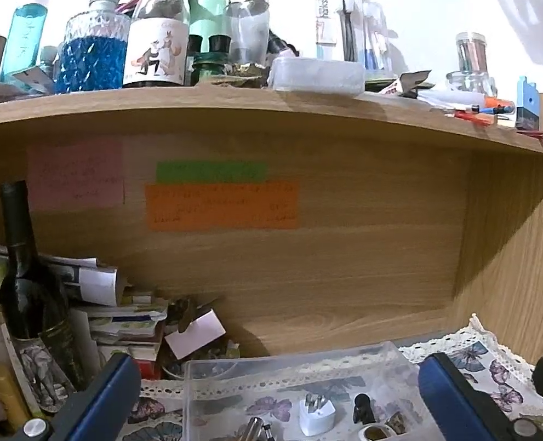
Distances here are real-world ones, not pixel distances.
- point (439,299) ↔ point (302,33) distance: 0.509 m.
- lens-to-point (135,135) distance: 0.400 m.
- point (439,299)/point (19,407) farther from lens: Point (439,299).
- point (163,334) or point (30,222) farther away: Point (163,334).
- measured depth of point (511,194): 0.424 m.
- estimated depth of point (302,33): 0.440 m.
